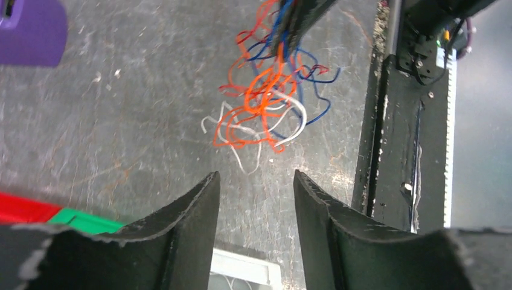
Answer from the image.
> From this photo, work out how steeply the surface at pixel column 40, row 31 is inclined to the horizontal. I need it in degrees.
84 deg
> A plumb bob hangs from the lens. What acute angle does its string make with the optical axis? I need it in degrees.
16 deg
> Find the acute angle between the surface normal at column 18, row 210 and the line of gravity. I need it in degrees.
44 deg
